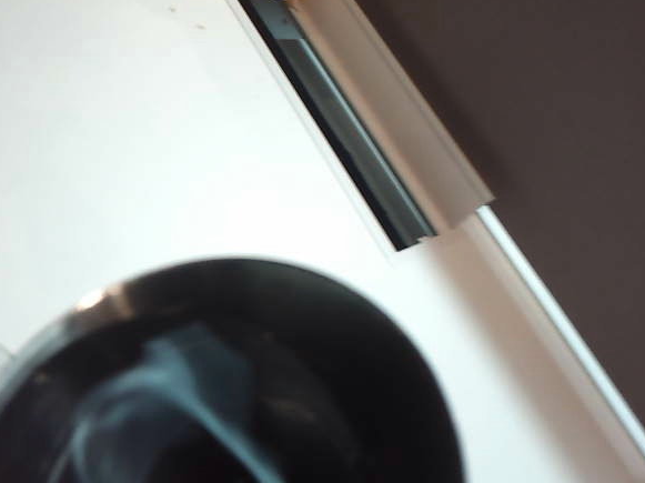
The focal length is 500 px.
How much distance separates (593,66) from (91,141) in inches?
16.08

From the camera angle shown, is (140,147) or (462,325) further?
(462,325)

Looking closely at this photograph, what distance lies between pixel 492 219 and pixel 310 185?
0.231 m

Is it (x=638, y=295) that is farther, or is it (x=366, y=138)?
(x=366, y=138)

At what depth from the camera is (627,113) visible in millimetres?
414

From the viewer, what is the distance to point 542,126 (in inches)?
18.46

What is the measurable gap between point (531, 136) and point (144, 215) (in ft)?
1.163

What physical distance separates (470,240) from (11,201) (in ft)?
1.362

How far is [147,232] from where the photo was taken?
0.365 metres

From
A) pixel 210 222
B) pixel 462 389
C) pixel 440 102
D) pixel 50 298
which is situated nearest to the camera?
pixel 50 298

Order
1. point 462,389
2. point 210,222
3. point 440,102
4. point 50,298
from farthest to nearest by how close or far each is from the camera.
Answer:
point 440,102
point 462,389
point 210,222
point 50,298

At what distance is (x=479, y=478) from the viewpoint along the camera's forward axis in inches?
15.51

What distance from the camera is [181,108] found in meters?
0.440

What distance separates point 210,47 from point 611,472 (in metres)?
0.550

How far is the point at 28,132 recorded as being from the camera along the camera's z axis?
14.20 inches

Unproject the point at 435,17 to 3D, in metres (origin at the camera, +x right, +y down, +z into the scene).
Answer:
(0.116, -0.229, 0.519)

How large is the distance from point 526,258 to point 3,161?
1.522 feet

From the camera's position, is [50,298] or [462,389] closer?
[50,298]

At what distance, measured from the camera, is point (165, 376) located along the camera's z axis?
12.9cm

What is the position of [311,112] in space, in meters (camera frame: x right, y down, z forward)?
(-0.011, -0.132, 0.519)

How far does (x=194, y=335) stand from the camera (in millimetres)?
134

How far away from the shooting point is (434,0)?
1.687 ft

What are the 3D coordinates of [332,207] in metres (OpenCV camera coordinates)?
(0.009, -0.032, 0.466)
